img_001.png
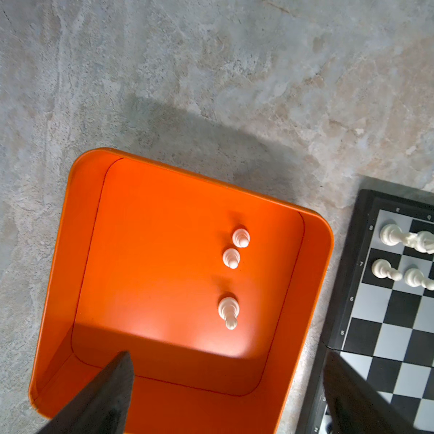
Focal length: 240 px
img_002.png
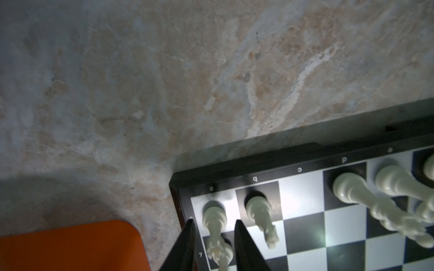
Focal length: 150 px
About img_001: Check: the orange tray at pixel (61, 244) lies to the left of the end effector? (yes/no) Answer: yes
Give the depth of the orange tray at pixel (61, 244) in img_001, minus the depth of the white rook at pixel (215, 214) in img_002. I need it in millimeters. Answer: 56 millimeters
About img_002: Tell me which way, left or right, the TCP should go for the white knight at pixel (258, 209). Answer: right
